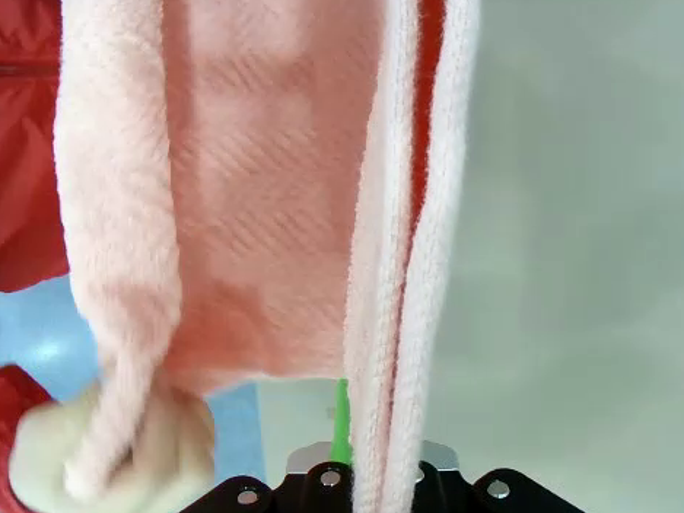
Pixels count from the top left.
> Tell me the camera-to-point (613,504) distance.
roughly 49 cm
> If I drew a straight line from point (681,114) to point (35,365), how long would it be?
roughly 268 cm
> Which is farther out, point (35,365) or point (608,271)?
point (35,365)
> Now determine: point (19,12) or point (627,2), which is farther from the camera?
point (627,2)
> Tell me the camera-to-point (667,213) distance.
roughly 42 cm
